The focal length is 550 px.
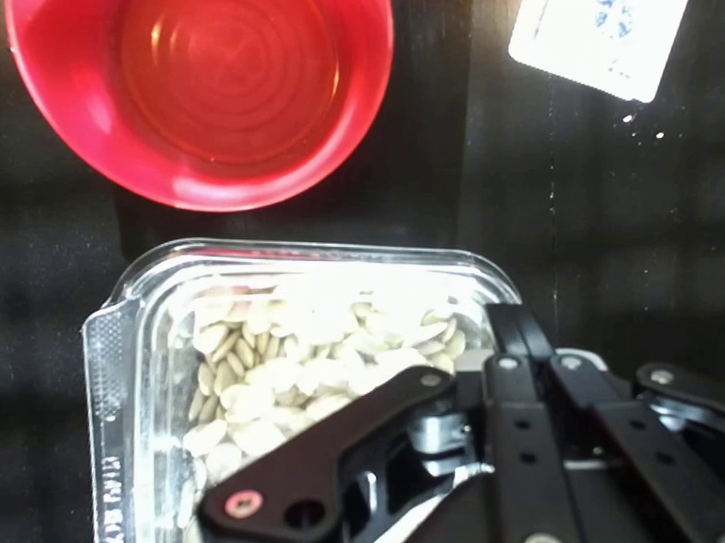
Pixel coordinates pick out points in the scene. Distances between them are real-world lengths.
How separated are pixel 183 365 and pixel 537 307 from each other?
16.2 cm

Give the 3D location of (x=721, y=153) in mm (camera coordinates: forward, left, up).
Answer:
(260, -177, 59)

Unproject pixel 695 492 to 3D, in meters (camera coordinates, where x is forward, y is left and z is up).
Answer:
(0.075, -0.047, -0.031)

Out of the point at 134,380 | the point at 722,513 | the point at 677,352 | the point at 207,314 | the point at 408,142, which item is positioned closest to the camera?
the point at 722,513

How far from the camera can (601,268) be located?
0.867ft

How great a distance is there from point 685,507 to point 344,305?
15.6cm

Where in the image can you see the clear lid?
[310,354]

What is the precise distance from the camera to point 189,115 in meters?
0.235

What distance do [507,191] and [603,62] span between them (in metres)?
0.074

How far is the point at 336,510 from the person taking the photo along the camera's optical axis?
87 millimetres

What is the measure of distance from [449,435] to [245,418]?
0.419 ft

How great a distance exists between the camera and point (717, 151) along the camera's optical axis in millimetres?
260

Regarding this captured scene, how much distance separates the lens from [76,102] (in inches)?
8.02

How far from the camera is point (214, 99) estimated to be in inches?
9.25

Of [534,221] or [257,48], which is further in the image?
[534,221]

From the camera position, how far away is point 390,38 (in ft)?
0.639

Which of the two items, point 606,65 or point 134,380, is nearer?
point 134,380

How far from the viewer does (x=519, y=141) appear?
0.825ft
